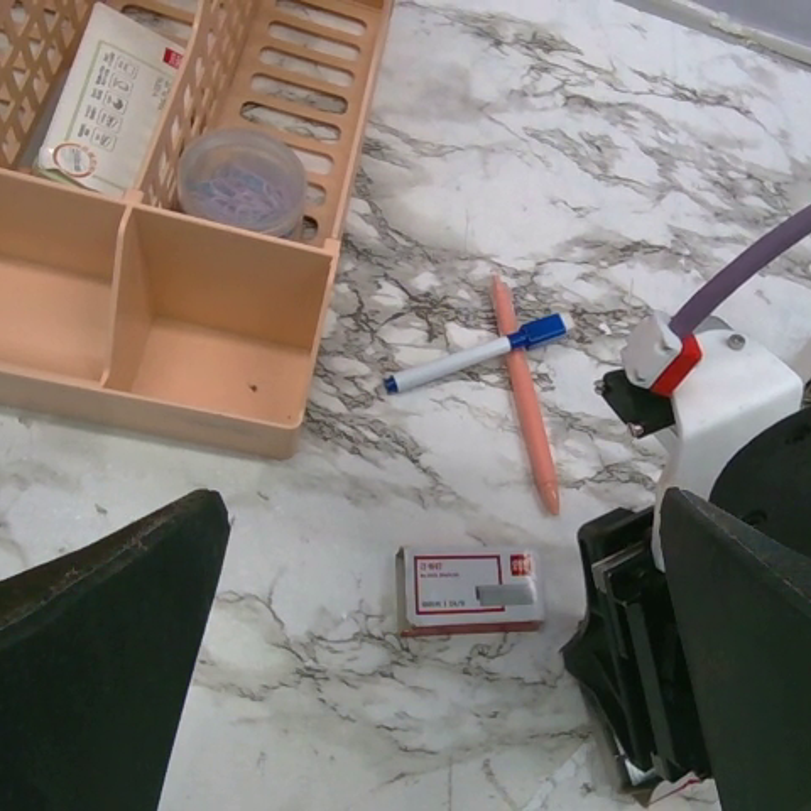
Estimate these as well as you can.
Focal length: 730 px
what's the side-to-side gap from the fingers to the orange pen
Answer: 1.3 inches right
what's the side-to-side gap from the fingers to the blue-capped marker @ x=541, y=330
Answer: 1.8 inches right
Going 11 inches along the direction the fingers point: short of the orange pen still? (yes/no)
Answer: no
